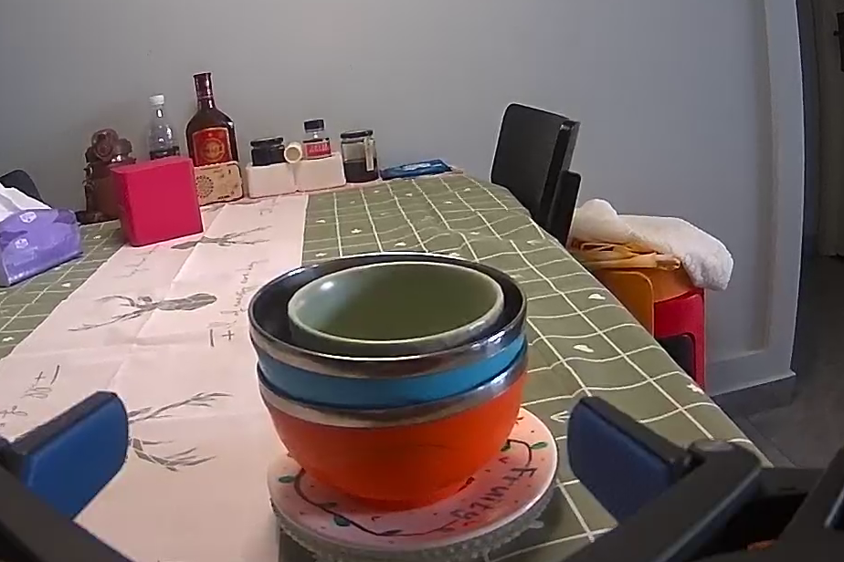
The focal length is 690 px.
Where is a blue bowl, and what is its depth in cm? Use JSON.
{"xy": [297, 382], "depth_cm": 28.0}
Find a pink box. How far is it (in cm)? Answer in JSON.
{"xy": [155, 193], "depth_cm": 103.8}
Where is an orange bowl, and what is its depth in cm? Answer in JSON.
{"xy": [414, 457], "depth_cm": 28.1}
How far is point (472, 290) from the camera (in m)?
0.326
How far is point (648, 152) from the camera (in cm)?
143.6
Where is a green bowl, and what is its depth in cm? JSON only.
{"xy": [418, 305], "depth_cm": 33.7}
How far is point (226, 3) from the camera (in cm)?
134.0
